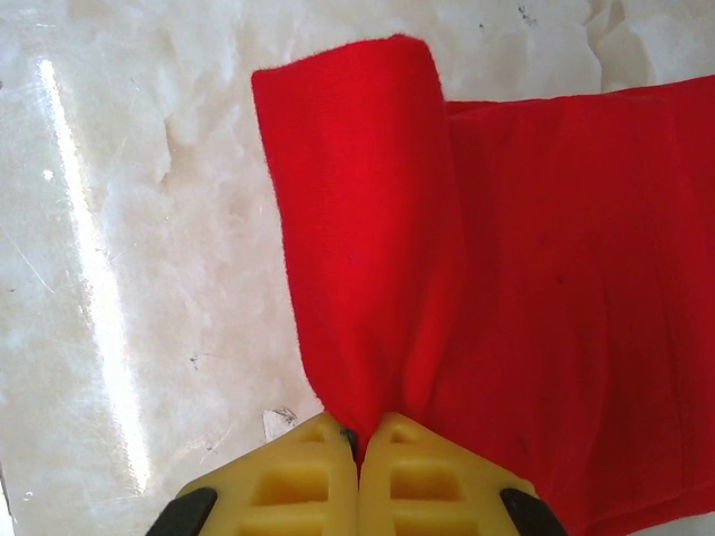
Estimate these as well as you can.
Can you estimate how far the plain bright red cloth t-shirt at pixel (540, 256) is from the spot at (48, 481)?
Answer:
20.6 centimetres
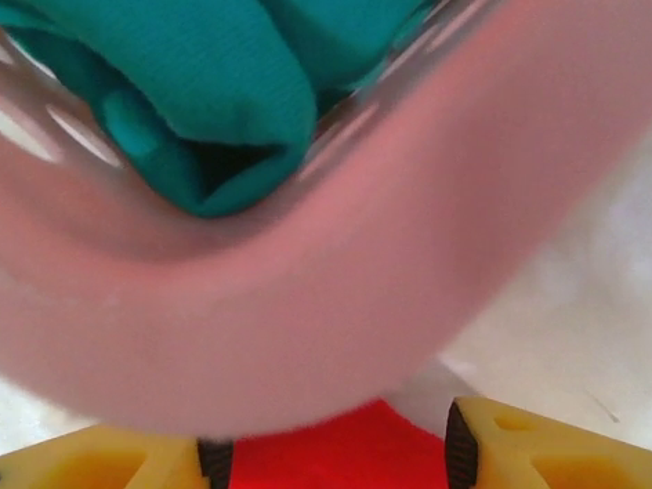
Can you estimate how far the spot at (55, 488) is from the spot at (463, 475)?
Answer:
5.8 centimetres
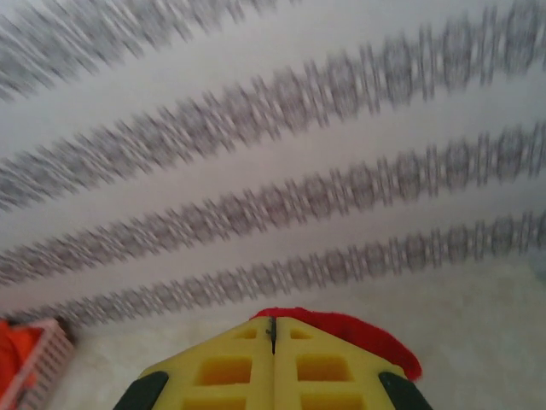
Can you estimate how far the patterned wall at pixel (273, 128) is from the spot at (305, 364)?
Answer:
35.7 centimetres
